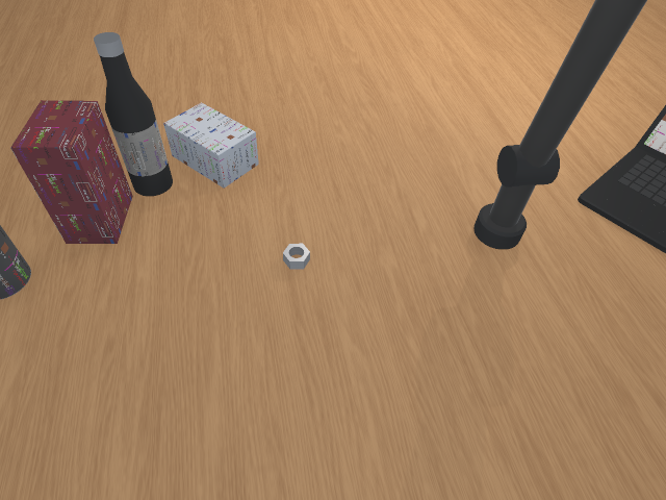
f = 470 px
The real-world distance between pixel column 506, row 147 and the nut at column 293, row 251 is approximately 31.0 centimeters.
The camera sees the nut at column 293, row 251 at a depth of 65.3 centimeters.
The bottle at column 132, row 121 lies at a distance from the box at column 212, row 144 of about 12.0 centimeters.
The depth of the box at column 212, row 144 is 70.8 centimeters.
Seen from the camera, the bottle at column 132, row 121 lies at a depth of 62.4 centimeters.
